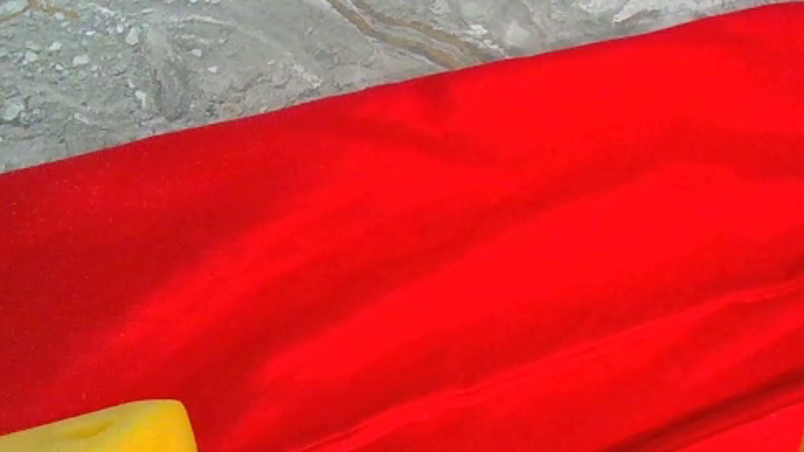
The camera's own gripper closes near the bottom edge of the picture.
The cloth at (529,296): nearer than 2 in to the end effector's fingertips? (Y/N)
N
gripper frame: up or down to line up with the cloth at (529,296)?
down
